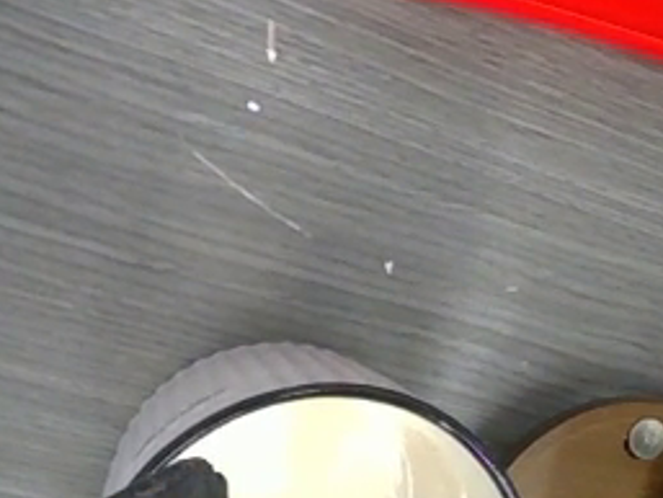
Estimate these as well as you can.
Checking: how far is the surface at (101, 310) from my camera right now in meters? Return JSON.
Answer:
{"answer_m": 0.308}
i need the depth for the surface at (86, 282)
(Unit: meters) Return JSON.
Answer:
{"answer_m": 0.308}
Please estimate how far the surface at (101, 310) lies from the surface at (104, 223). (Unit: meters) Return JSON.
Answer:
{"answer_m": 0.023}
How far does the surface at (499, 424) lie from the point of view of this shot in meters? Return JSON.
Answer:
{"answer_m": 0.326}
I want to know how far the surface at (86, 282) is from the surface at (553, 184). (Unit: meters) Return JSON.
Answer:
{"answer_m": 0.131}
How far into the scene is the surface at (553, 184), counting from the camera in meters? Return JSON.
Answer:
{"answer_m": 0.326}
